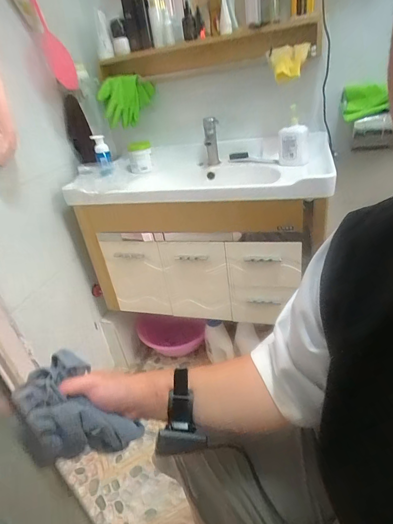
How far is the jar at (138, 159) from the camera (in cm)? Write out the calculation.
Edges: (140, 141), (140, 173)
Physical size ~ 12.3 cm
Apparent size = 173 - 141 = 32 px
Focal length ~ 320 px
Distance = focal length * physical size / apparent size = 320 * 12.3 / 32 = 123.0 cm
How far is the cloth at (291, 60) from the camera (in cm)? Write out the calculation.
Edges: (267, 56), (308, 56)
Physical size ~ 12.0 cm
Apparent size = 308 - 267 = 41 px
Distance = focal length * physical size / apparent size = 320 * 12.0 / 41 = 93.7 cm
